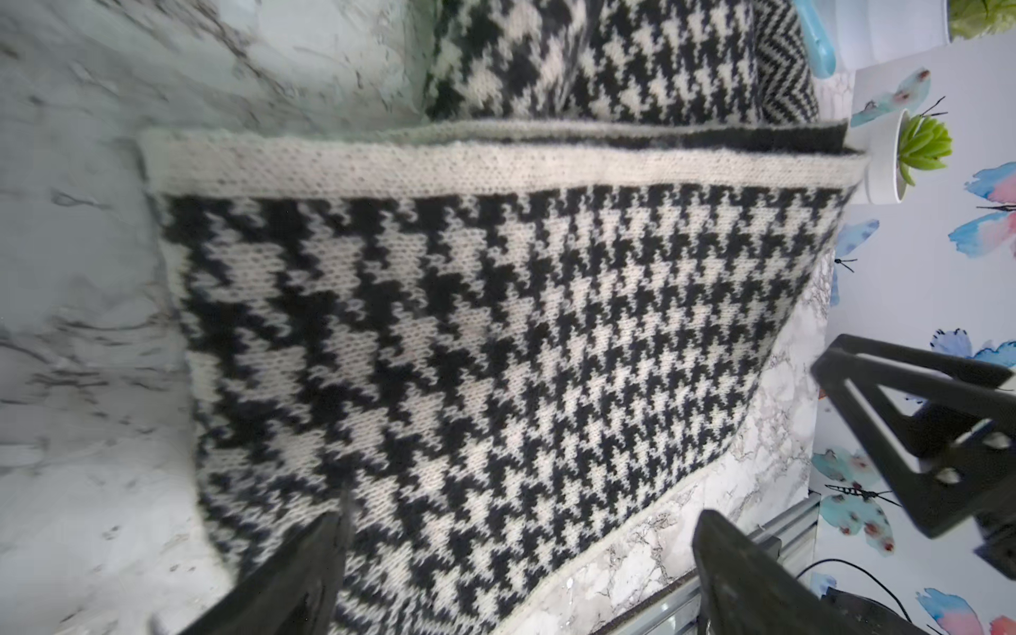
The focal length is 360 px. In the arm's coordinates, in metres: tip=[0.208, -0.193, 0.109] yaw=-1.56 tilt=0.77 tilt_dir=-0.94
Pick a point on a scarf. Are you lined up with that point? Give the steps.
Scarf: pixel (494, 329)
Where the gripper would land if lowered straight down: (418, 449)
Error right in the image ≈ 0.027 m
Error up in the image ≈ 0.046 m
Image right, in the arm's axes = (cos(yaw), sin(yaw)) = (cos(-1.56), sin(-1.56)) = (0.011, -1.000)
Image up, in the arm's axes = (-sin(yaw), cos(yaw)) = (1.000, 0.011)
Move = error right × image right + error up × image up = 0.027 × (0.011, -1.000) + 0.046 × (1.000, 0.011) = (0.046, -0.026) m
Goal = tip + move = (0.208, -0.193) + (0.046, -0.026) = (0.254, -0.219) m
Length of the move = √(0.046² + (-0.026)²) = 0.053 m
Lined up (within 0.02 m)? 0.053 ≥ 0.02, so no
